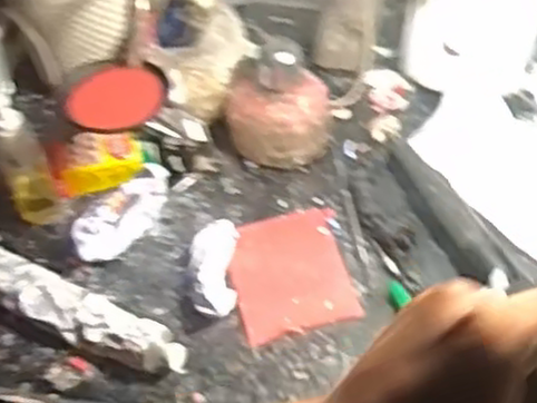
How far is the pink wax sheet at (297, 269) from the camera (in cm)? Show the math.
Edge pixels: (237, 314), (353, 282)
Real size ≈ 8.4 cm
Apparent size = √((353 − 237)² + (314 − 282)²) = 120 px
Focal length ≈ 810 px
Distance from the camera = focal length × real size / apparent size = 810 × 8.4 / 120 = 56.7 cm
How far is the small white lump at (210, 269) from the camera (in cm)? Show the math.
Edge pixels: (215, 220), (211, 319)
Real size ≈ 6.7 cm
Apparent size = √((215 − 211)² + (319 − 220)²) = 99 px
Distance from the camera = focal length × real size / apparent size = 810 × 6.7 / 99 = 54.8 cm
